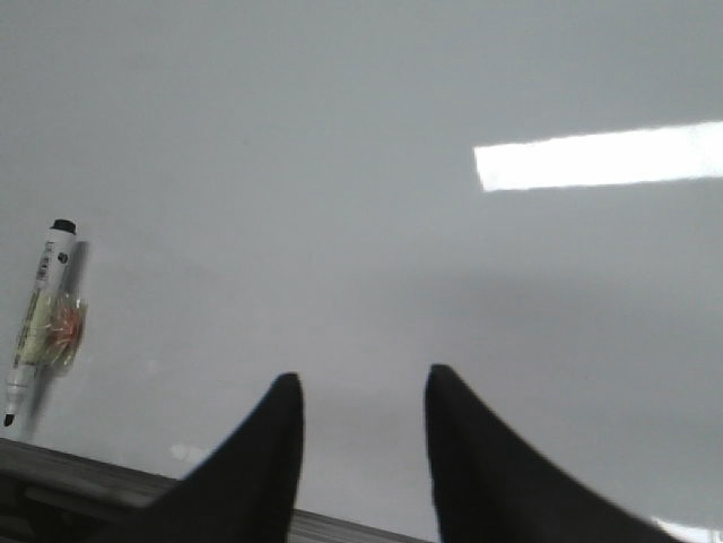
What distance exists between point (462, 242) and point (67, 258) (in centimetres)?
26.3

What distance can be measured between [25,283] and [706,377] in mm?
422

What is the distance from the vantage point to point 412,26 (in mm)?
335

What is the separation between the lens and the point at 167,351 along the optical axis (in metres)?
0.341

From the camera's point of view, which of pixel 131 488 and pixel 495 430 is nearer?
pixel 495 430

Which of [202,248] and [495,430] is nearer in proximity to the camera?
[495,430]

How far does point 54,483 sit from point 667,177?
382mm

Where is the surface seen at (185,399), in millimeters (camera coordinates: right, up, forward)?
(-107, -83, 328)

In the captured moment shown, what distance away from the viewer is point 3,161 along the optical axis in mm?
436

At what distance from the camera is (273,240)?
333 mm

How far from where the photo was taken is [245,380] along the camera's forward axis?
1.043ft

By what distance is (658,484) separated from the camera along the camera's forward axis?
238 mm

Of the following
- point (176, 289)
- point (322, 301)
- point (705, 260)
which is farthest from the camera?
point (176, 289)

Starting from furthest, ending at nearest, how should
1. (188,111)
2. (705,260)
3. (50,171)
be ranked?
(50,171), (188,111), (705,260)

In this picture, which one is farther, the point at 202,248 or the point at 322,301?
the point at 202,248

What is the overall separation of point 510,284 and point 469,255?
0.085ft

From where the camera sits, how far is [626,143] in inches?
10.90

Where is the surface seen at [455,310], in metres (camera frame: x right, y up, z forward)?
(0.046, -0.026, 0.285)

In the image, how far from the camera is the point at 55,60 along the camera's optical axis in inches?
17.37

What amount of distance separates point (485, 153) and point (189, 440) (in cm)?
23.3

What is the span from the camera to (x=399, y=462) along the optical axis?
0.910 feet

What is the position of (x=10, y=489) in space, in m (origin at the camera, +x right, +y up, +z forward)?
(-0.281, -0.181, 0.439)

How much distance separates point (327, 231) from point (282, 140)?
7.0 cm
